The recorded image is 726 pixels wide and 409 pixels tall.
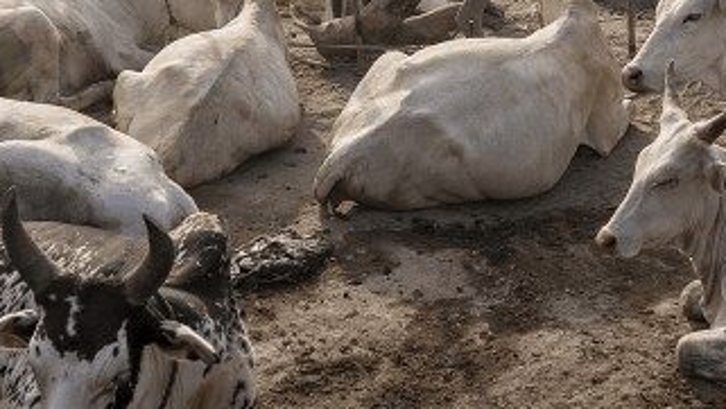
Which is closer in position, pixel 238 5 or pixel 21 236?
pixel 21 236

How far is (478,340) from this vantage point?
523 cm

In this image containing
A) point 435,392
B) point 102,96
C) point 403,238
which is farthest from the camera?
point 102,96

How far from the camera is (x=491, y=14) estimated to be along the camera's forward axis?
11076 millimetres

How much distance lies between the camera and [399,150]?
625 cm

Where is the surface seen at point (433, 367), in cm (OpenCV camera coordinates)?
(29, 66, 501)

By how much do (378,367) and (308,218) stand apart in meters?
1.72

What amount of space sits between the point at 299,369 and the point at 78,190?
3.74 feet

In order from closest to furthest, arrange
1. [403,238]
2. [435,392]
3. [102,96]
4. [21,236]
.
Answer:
1. [21,236]
2. [435,392]
3. [403,238]
4. [102,96]

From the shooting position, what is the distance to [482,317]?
5.45 m

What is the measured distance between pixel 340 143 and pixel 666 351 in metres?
2.15

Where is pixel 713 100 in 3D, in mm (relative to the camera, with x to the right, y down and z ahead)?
(2431, -720, 8319)

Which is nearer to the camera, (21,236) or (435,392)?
(21,236)

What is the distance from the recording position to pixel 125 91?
7303mm

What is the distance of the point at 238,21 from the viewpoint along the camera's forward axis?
26.6ft

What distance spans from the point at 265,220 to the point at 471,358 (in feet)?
6.28

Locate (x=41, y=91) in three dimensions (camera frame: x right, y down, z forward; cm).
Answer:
(-210, -75, 803)

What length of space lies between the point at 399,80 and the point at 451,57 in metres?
0.33

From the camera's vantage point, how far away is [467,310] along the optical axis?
5.52m

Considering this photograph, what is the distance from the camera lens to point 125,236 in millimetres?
4490

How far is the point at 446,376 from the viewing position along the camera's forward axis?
4.93 m

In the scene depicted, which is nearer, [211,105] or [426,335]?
[426,335]

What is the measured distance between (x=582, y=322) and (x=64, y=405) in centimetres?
269
